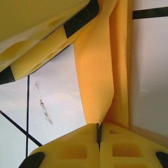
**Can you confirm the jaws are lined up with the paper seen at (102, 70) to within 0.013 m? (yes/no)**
no

